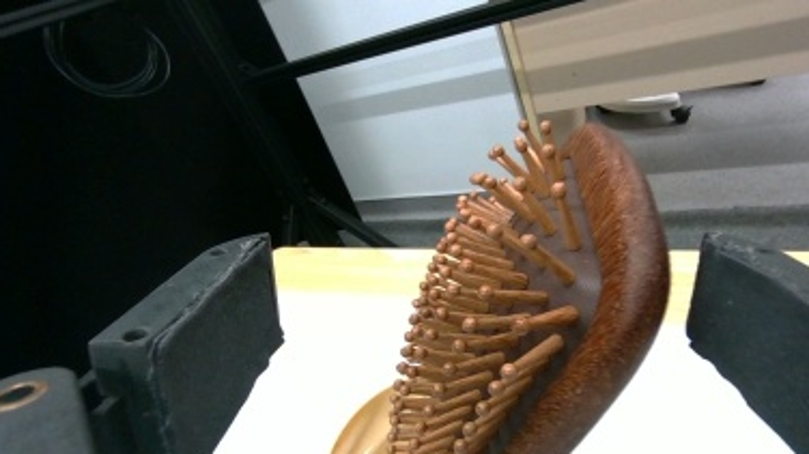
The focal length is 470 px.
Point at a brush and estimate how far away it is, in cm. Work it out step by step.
Location: (538, 302)
Edges: (426, 272), (637, 364)
Span in the image = sqrt((637 - 426)^2 + (364 - 272)^2) = 230 px
Real span ≈ 4.9 cm
Depth = focal length * real span / span in the image = 470 * 4.9 / 230 = 10.0 cm
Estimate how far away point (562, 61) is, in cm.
126.4
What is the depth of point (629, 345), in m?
0.080
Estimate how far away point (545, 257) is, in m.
0.100
